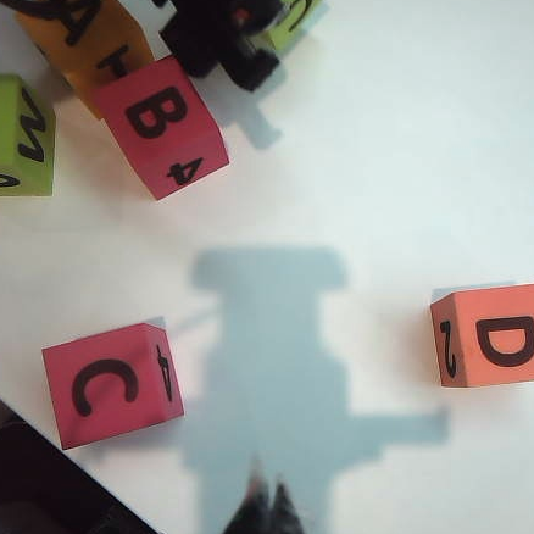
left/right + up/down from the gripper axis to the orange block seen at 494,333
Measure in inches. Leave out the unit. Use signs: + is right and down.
(4, 4)
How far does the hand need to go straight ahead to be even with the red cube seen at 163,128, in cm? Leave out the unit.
24
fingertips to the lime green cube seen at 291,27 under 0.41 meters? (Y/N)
Y.
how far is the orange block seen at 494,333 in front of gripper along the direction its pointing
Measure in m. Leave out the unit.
0.17
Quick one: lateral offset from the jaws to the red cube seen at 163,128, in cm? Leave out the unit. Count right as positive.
-8
